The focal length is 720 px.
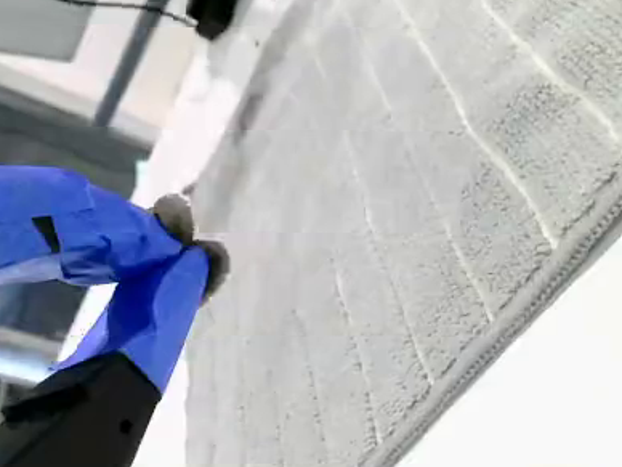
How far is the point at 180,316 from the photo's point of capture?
0.393ft

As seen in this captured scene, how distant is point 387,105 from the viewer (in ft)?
0.920

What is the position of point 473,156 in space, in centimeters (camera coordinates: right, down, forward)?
(4.8, -2.3, 21.8)

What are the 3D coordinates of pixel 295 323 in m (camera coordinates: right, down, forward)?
(-0.006, 0.035, 0.286)

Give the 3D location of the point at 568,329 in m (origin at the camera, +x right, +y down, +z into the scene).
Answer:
(0.058, 0.021, 0.171)

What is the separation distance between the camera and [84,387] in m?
0.095

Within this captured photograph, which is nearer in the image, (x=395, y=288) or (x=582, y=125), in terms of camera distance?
(x=582, y=125)

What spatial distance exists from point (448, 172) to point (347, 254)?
0.056m

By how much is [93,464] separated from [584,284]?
0.396 feet

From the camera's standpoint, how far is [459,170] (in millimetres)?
223

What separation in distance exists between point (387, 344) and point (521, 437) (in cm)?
6.0

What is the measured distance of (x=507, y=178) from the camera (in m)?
0.201

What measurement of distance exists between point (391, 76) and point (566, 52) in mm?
96

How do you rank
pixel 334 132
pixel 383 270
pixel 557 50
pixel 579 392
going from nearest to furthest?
pixel 579 392, pixel 557 50, pixel 383 270, pixel 334 132

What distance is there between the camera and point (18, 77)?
4.357 ft

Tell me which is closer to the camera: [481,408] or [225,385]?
[481,408]

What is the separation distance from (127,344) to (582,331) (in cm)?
10.6

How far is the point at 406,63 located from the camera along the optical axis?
0.907ft

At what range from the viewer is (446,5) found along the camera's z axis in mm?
263

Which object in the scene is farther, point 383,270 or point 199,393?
point 199,393

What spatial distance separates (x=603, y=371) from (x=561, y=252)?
2.9 centimetres

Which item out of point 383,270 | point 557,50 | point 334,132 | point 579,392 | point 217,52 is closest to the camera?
point 579,392

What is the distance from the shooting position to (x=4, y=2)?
103.7 cm
